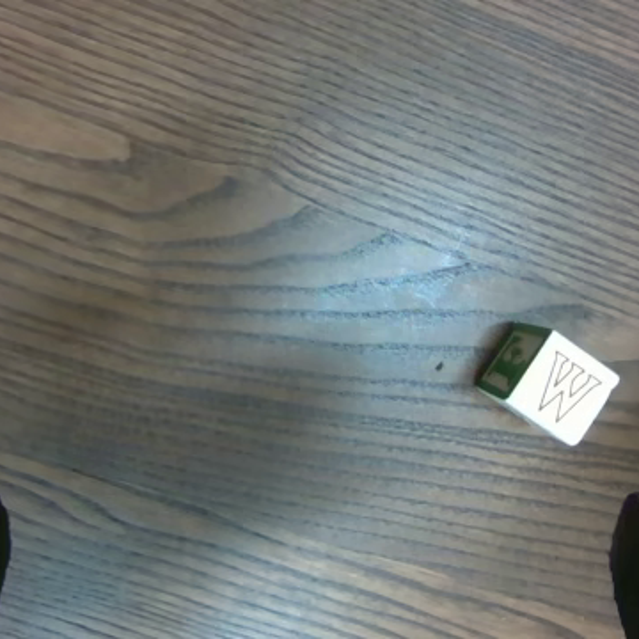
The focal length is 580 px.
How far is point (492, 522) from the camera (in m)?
0.23
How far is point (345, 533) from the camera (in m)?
0.22
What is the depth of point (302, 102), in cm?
21.2
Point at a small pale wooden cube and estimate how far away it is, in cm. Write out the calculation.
Position in the image: (545, 380)
Edge pixels: (525, 417), (573, 343)
Span in the image = √((573 - 525)² + (417 - 343)²) = 88 px
Physical span ≈ 3.0 cm
Depth = focal length · physical span / span in the image = 580 · 3.0 / 88 = 19.8 cm
